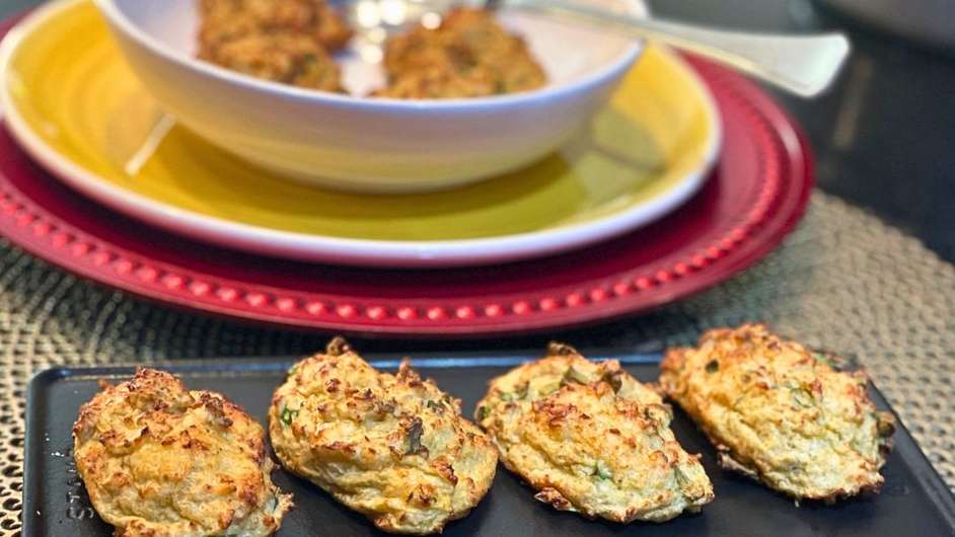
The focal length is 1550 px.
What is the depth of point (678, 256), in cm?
57.3
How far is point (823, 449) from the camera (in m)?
0.461
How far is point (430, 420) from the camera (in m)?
0.446
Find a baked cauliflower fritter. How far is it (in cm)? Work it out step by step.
Position in the image: (592, 439)
Edges: (491, 382), (708, 502)
Span in pixels = √((708 - 491)² + (502 - 382)²) = 248 px
True span ≈ 7.2 cm
Depth = focal length · true span / span in pixels = 1550 · 7.2 / 248 = 45.0 cm
